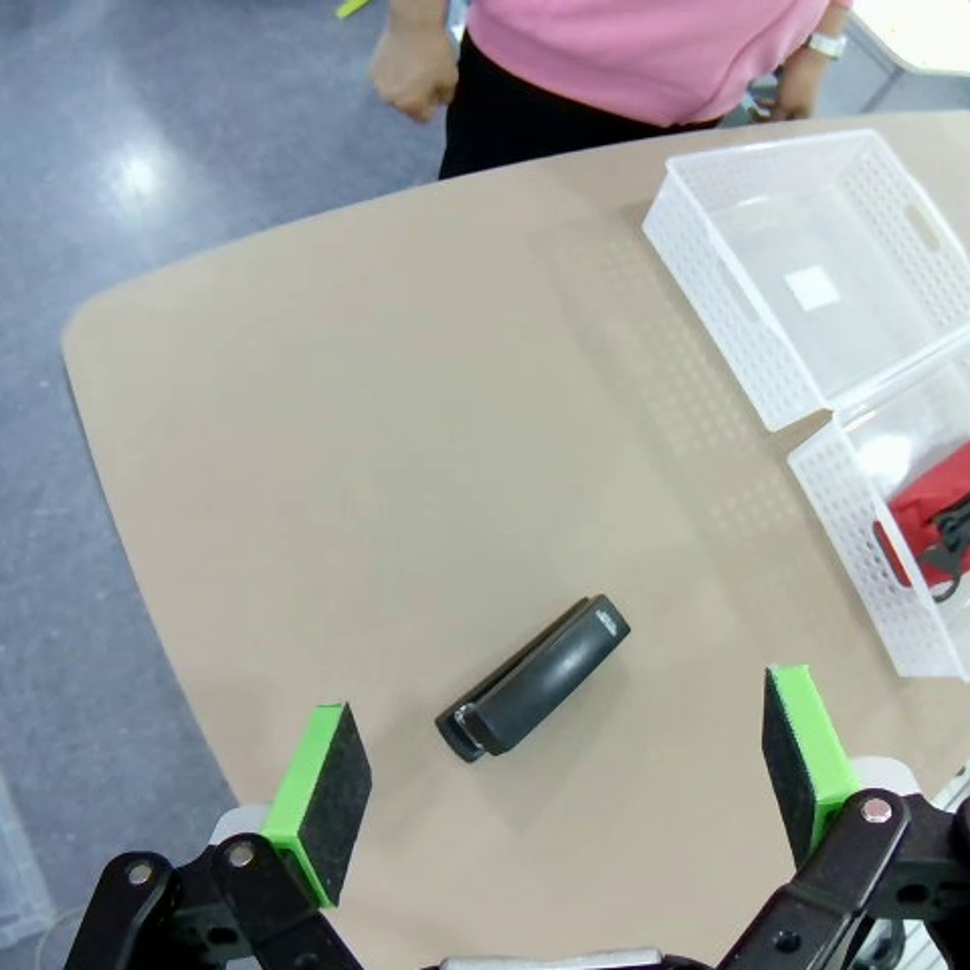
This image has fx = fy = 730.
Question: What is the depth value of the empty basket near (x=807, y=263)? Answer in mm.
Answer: 595

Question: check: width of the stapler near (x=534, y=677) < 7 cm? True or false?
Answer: True

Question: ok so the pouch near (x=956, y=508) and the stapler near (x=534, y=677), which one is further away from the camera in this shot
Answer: pouch

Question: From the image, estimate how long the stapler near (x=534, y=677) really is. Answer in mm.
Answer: 122

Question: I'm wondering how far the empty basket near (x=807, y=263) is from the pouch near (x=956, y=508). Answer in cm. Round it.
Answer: 26

